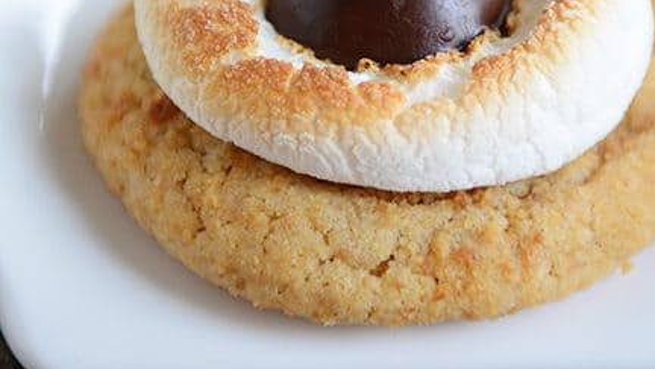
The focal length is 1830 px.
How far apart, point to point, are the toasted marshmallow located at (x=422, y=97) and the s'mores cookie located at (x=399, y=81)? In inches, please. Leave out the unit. 0.1
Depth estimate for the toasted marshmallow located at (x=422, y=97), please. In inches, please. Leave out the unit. 6.4
